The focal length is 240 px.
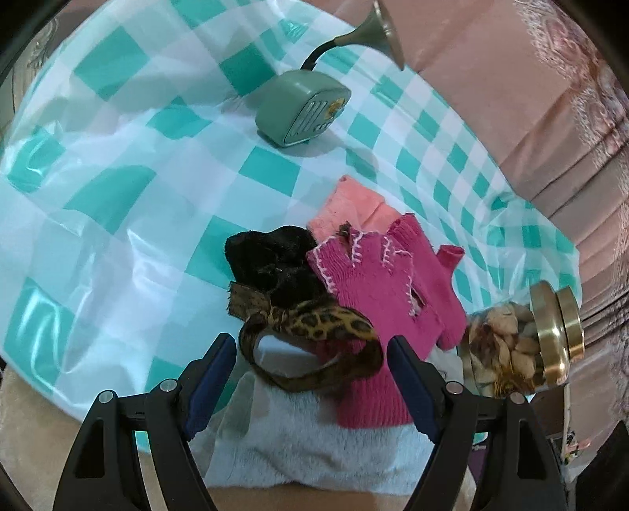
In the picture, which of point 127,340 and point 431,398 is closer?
point 431,398

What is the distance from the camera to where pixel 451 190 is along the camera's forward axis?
0.46 m

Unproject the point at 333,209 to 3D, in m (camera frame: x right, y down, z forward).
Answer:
(0.019, -0.050, 0.194)

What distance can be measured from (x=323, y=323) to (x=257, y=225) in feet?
0.35

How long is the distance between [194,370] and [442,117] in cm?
58.6

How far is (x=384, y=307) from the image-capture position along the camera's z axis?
0.16m

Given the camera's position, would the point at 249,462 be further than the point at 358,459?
No

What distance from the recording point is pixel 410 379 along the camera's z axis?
83 millimetres

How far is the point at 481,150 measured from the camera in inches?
17.17

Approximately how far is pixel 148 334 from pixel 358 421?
0.433 ft

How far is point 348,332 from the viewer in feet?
0.35

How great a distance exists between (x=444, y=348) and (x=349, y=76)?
1.489 ft

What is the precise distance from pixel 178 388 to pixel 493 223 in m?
0.70

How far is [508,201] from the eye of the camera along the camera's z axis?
47.1 cm

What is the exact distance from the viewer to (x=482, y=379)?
0.688ft

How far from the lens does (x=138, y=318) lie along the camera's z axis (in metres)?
0.11

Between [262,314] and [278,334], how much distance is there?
0.01 m

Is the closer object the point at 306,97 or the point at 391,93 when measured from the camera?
the point at 306,97

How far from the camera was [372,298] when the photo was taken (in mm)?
158

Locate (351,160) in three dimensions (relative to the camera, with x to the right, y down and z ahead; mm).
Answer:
(58, -156, 315)

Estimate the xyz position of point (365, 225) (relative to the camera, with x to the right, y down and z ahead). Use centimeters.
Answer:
(5.6, -4.6, 24.1)

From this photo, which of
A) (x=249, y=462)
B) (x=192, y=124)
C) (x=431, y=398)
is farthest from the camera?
(x=192, y=124)

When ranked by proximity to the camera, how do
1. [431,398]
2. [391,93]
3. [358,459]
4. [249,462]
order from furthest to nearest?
[391,93] > [358,459] > [249,462] > [431,398]
